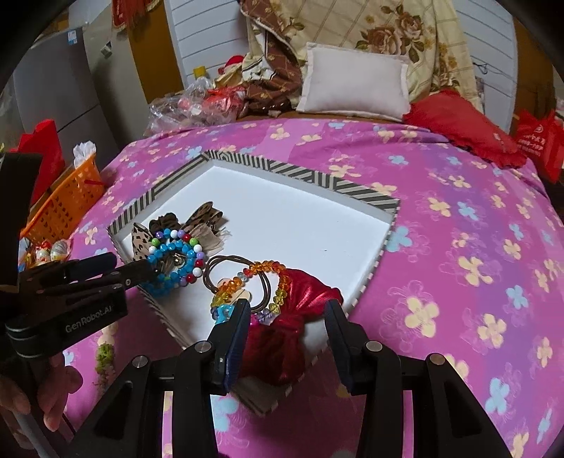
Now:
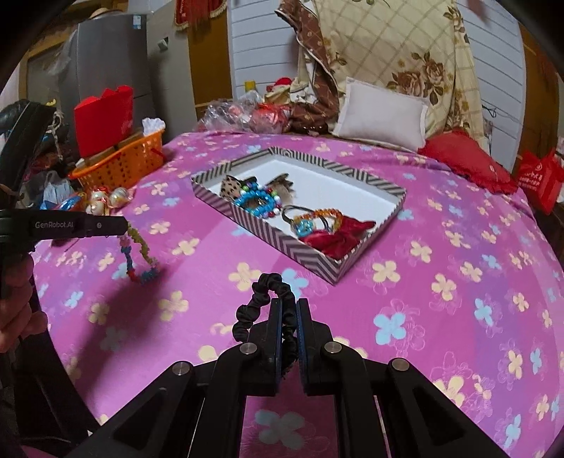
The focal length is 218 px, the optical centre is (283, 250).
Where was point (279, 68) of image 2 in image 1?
[229, 46]
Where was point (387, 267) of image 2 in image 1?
hidden
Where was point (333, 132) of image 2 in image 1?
[298, 108]
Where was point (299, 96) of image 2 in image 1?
[253, 72]
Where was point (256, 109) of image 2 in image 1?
[206, 98]
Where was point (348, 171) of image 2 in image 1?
[306, 175]
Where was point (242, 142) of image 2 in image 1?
[186, 144]
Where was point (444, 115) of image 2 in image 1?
[428, 73]
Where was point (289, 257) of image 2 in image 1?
hidden
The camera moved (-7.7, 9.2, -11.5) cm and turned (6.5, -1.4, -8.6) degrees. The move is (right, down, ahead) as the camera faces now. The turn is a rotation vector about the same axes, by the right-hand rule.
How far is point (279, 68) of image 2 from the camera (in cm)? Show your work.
Match in image 1: (229, 46)
Lens distortion: too large to triangulate
Depth ≈ 89.6 cm
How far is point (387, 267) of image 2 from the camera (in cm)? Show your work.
Match in image 1: hidden, so can't triangulate
Depth ≈ 24.5 cm
